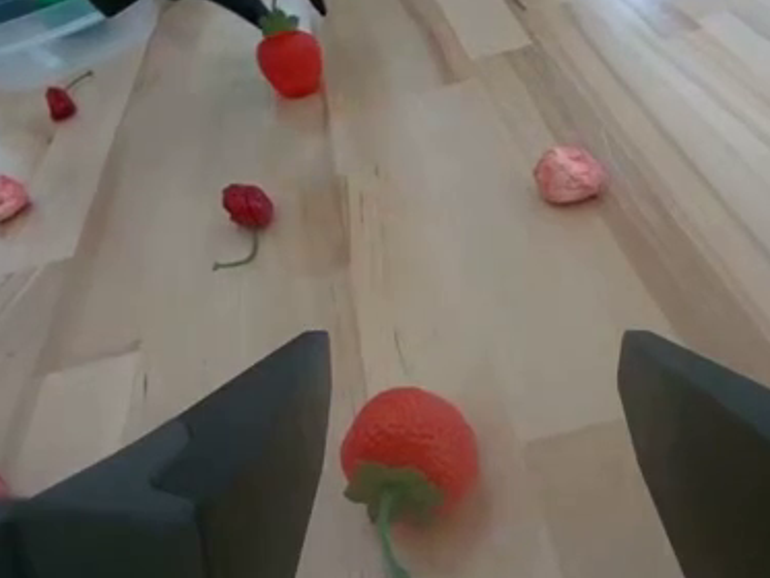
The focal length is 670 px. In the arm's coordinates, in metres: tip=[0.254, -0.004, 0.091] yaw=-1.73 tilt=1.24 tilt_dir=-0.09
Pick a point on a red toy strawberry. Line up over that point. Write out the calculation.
Red toy strawberry: at (287, 48)
Spot straight below the gripper: below the picture
Gap right in the picture ≈ -0.108 m
Gap up in the picture ≈ 0.318 m
Picture right, in the arm's axes = (cos(yaw), sin(yaw)) = (cos(-1.73), sin(-1.73)) = (-0.159, -0.987)
Picture up, in the arm's axes = (-sin(yaw), cos(yaw)) = (0.987, -0.159)
Move = gap right × picture right + gap up × picture up = -0.108 × (-0.159, -0.987) + 0.318 × (0.987, -0.159) = (0.331, 0.056) m
Goal = tip + move = (0.254, -0.004) + (0.331, 0.056) = (0.585, 0.052) m
Length of the move = √(0.331² + 0.056²) = 0.336 m
Already lined up (within 0.02 m)? 0.336 ≥ 0.02, so no
